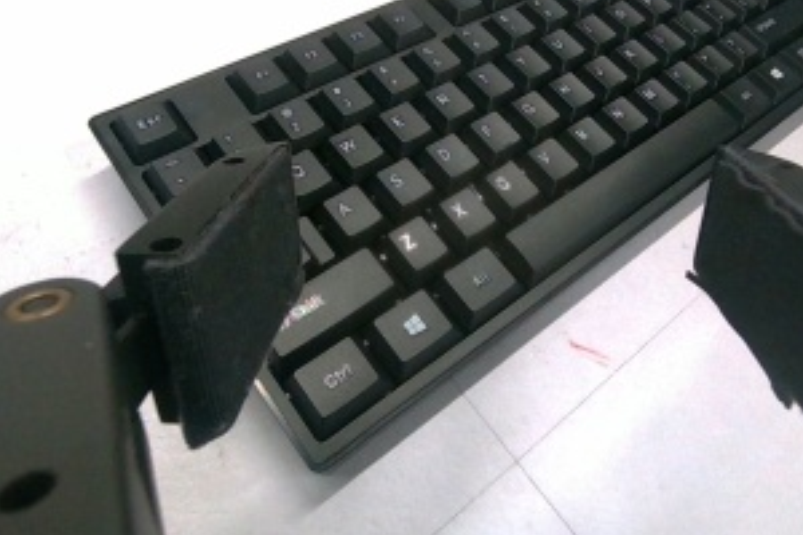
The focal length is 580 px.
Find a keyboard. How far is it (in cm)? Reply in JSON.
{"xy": [504, 113], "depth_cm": 20.4}
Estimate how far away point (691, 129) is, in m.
0.21
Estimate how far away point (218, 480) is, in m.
0.14
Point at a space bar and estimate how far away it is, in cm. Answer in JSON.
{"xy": [587, 212], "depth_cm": 18.5}
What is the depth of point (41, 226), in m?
0.17
